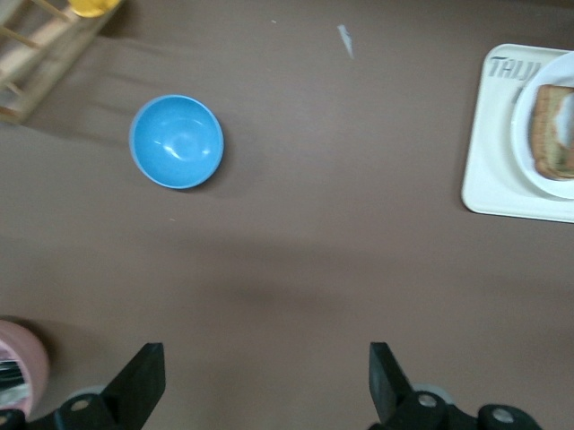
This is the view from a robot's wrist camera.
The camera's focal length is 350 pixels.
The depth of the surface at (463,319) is 59.3 centimetres.
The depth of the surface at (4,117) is 52.0 centimetres.
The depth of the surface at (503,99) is 55.1 centimetres.
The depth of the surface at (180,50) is 53.8 centimetres.
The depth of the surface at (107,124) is 55.2 centimetres.
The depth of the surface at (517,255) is 58.1 centimetres.
